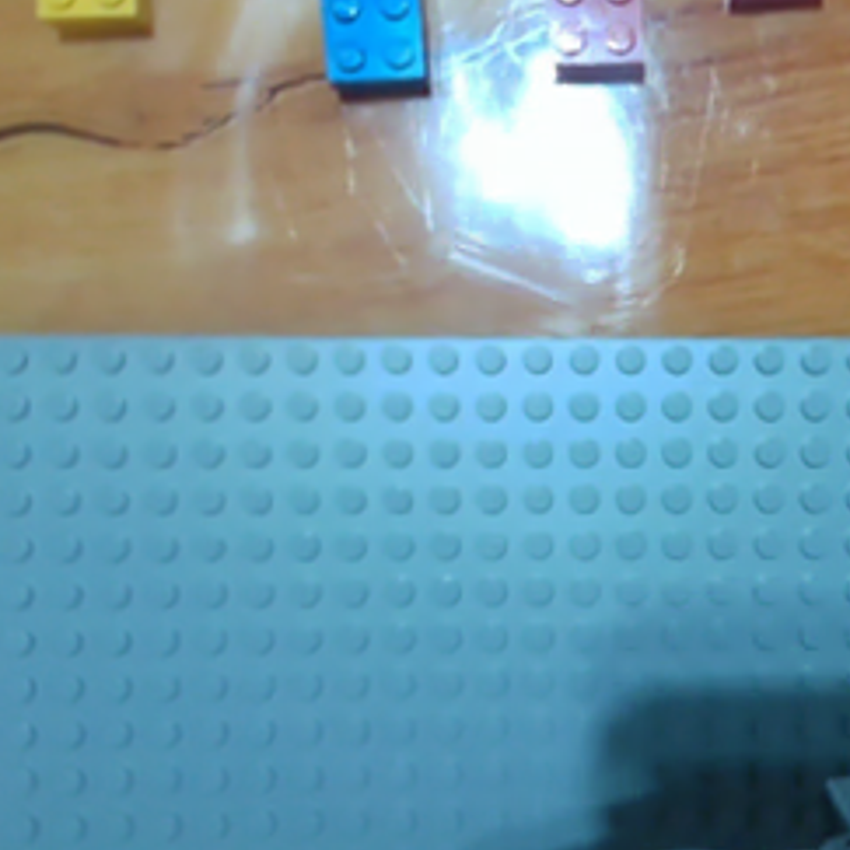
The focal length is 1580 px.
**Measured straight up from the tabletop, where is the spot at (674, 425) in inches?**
0.0 inches

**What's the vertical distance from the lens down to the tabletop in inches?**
10.9 inches

